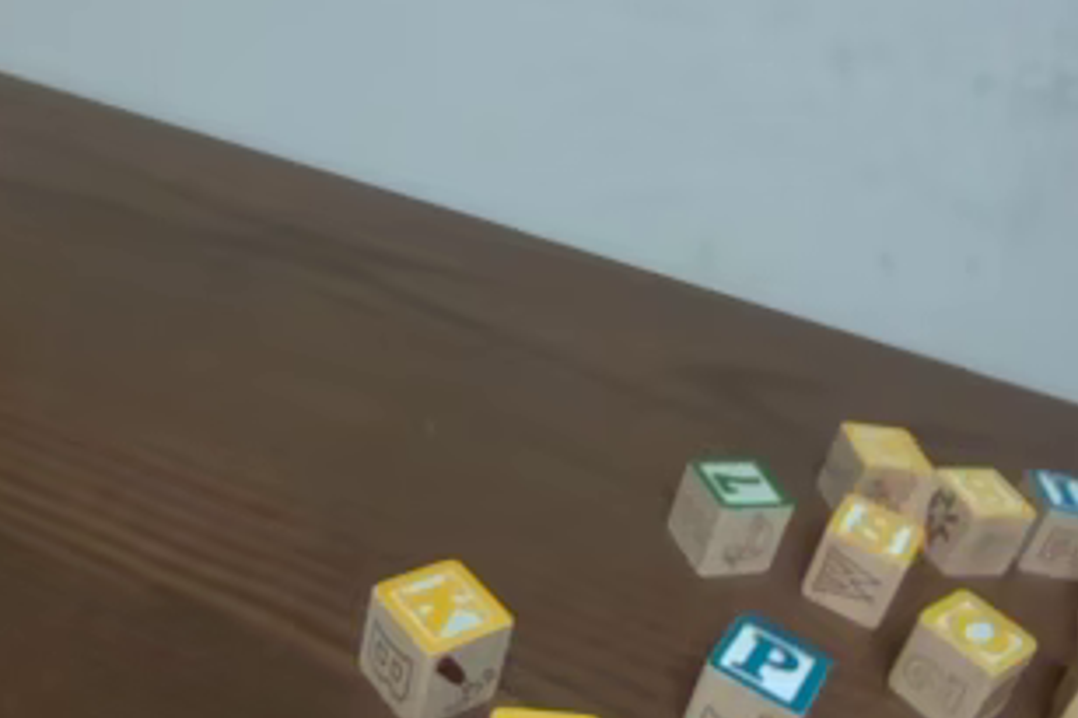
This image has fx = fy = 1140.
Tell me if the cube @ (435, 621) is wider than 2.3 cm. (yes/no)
yes
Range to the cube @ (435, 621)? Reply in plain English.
Its depth is about 31.3 cm.
